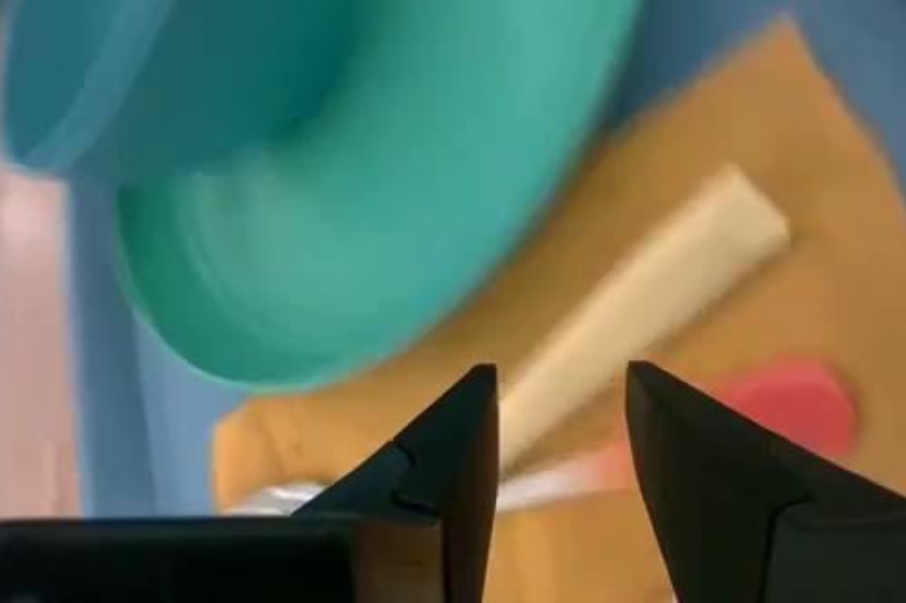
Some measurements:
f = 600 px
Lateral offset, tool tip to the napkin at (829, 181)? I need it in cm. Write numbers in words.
Right six centimetres

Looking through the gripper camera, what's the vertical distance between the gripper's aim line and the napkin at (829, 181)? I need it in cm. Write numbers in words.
Up three centimetres

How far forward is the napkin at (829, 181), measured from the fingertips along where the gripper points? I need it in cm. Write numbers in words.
Four centimetres

